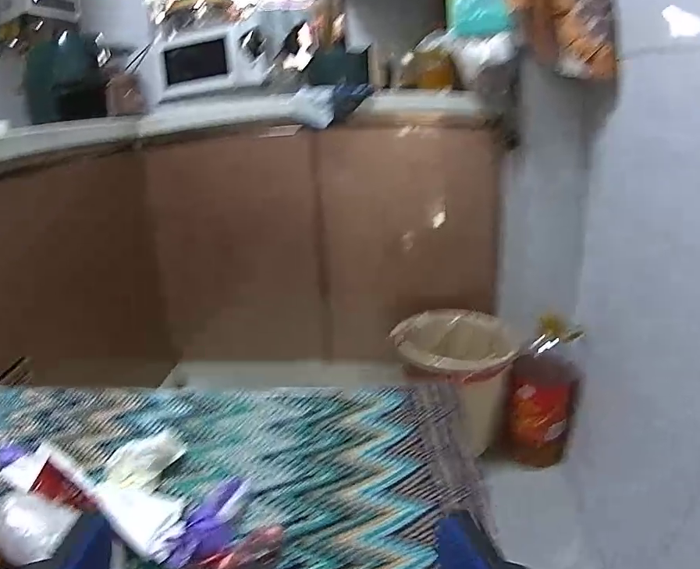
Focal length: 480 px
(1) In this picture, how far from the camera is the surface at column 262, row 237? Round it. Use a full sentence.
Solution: The distance from the camera to the surface at column 262, row 237 is 1.2 meters.
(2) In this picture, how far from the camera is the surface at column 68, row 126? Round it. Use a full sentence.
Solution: The distance from the camera to the surface at column 68, row 126 is 0.8 meters.
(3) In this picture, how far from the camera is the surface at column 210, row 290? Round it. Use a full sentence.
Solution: The distance from the camera to the surface at column 210, row 290 is 1.3 meters.
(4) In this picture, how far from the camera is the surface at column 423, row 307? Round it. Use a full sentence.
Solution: The distance from the camera to the surface at column 423, row 307 is 1.3 meters.
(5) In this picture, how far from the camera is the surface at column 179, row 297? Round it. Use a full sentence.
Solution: The distance from the camera to the surface at column 179, row 297 is 1.3 meters.
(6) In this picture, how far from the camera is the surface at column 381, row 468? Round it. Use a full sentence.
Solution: The distance from the camera to the surface at column 381, row 468 is 0.4 meters.
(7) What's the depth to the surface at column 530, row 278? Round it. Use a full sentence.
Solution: The image puts the surface at column 530, row 278 at a depth of 1.0 meters.
